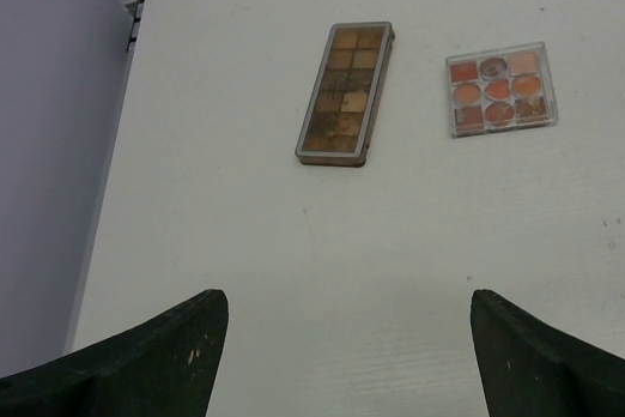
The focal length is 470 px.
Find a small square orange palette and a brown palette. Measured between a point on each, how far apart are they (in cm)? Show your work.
Small square orange palette: pixel (501, 88), depth ~ 32.7 cm
Brown palette: pixel (335, 132), depth ~ 34.1 cm
Offset across the image ~ 12.0 cm
Depth offset = 34.1 - 32.7 = 1.4 cm
Distance = sqrt(offset across the image**2 + depth offset**2) = sqrt(12.0**2 + 1.4**2) = 12.1 cm
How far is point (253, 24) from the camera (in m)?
0.423
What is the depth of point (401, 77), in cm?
35.7
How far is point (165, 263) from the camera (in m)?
0.343
